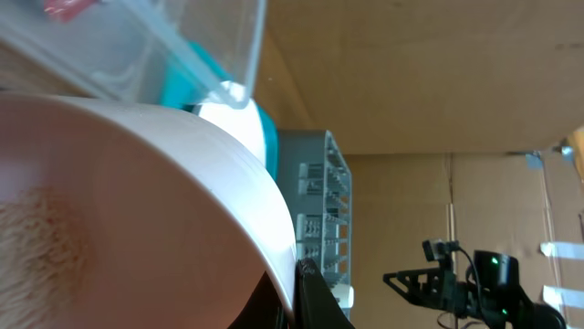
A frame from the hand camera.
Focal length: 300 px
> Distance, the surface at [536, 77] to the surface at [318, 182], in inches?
21.0 in
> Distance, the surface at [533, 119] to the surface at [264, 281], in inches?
39.4 in
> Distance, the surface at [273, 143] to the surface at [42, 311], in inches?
17.7 in
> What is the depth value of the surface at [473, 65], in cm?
61.4 cm
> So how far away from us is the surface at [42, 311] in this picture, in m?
0.110 m
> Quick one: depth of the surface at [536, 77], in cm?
63.2 cm
